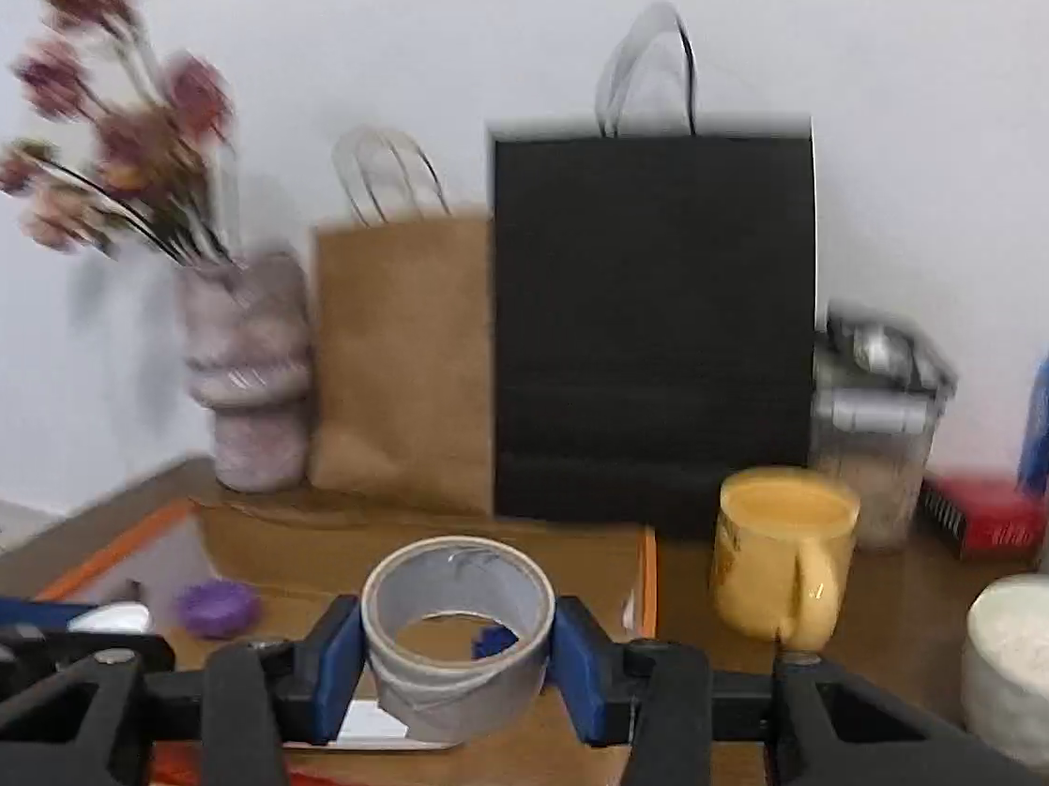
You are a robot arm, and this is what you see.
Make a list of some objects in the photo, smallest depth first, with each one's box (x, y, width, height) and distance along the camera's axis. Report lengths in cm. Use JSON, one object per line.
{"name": "yellow mug", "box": [712, 468, 147, 183], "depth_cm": 37.4}
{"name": "purple tape roll", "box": [177, 579, 85, 61], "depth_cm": 43.1}
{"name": "red box", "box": [920, 474, 126, 86], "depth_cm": 43.8}
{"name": "clear plastic container", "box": [812, 387, 132, 162], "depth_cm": 45.8}
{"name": "black paper bag", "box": [493, 129, 323, 408], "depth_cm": 48.7}
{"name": "brown paper bag", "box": [310, 171, 183, 343], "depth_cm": 62.4}
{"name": "marbled ceramic vase", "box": [178, 249, 134, 243], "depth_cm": 63.2}

